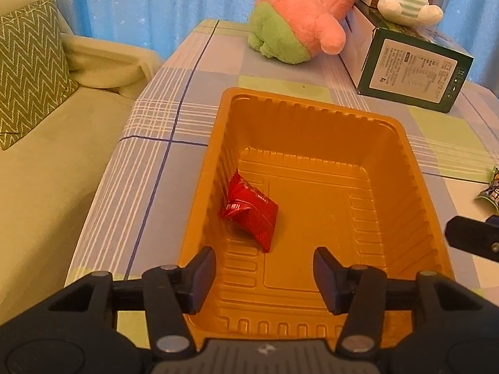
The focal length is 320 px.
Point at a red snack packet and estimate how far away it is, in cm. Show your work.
Location: (251, 212)
Edges: (226, 191), (274, 230)
Span in pixels = √((274 − 226)² + (230 − 191)²) = 62 px
Real span ≈ 5.5 cm
Depth = focal length × real span / span in pixels = 320 × 5.5 / 62 = 28.4 cm
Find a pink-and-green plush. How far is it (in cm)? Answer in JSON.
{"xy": [300, 23], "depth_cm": 48.4}
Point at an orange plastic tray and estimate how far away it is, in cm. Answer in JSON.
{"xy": [418, 180], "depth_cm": 29.3}
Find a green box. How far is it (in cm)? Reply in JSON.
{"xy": [410, 72], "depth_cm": 47.9}
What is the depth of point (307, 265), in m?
0.282
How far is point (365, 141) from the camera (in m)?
0.367
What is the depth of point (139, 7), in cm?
94.5
